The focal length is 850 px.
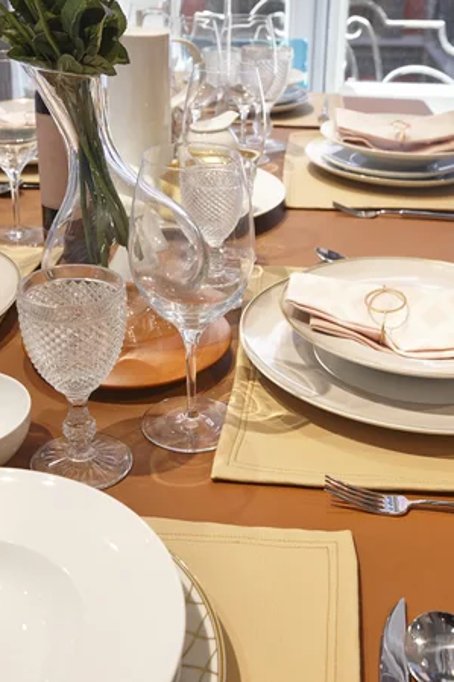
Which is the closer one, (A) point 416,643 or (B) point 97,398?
(A) point 416,643

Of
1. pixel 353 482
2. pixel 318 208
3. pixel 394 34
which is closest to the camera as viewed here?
pixel 353 482

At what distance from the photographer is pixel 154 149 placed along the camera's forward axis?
75cm

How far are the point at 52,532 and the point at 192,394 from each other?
0.78ft

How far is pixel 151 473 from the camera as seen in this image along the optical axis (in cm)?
67

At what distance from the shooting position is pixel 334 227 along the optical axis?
1.20 meters

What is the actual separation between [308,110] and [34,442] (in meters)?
1.38

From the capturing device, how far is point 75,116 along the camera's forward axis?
783mm

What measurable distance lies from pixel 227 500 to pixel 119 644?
0.69 ft

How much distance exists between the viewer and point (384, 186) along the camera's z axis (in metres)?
1.37

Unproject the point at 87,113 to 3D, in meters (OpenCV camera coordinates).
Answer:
(-0.13, -0.21, 0.79)

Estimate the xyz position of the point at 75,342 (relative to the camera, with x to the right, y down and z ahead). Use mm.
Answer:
(-112, 1, 624)

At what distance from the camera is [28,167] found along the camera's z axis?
1.41 metres

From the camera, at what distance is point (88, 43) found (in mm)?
725

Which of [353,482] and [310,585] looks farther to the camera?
[353,482]

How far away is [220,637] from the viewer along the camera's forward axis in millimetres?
483

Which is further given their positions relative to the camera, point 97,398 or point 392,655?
point 97,398

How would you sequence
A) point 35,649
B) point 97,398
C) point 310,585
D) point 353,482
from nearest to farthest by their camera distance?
point 35,649 < point 310,585 < point 353,482 < point 97,398

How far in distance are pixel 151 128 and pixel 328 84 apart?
2183mm

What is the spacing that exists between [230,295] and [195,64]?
718 mm

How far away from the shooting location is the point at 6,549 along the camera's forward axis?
20.2 inches

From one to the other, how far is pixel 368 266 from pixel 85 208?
1.05 feet

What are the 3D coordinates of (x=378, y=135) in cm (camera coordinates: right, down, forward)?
(25, -34, 138)
